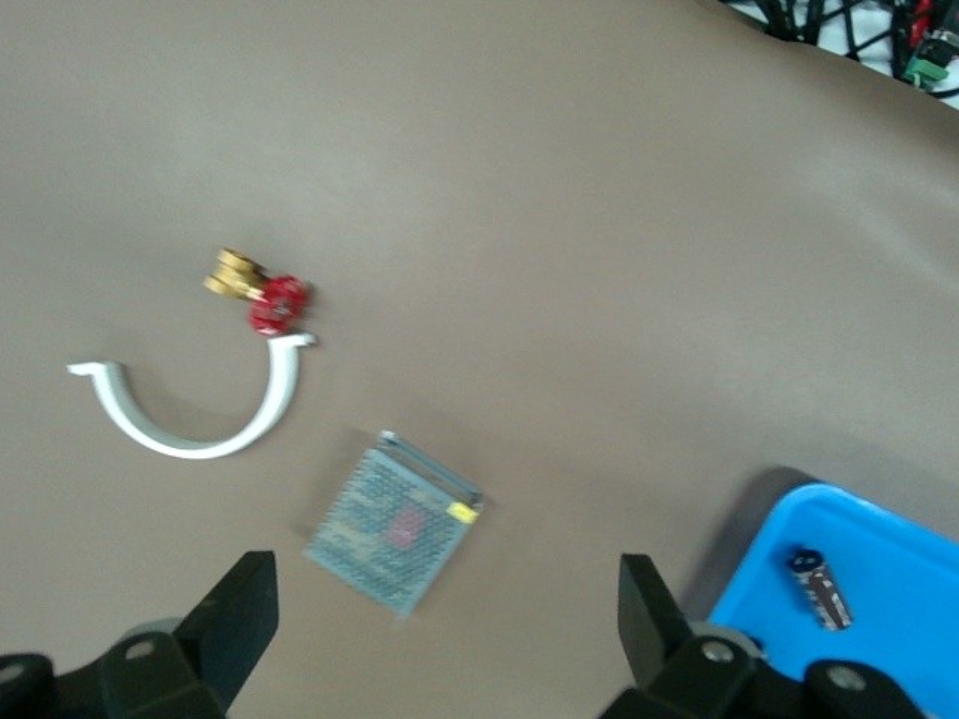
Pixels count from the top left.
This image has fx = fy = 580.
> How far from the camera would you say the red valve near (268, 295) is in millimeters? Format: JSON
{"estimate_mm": 441}
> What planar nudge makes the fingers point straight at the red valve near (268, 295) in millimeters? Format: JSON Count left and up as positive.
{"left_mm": 154, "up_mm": 91}
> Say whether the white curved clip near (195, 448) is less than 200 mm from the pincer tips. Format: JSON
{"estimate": false}
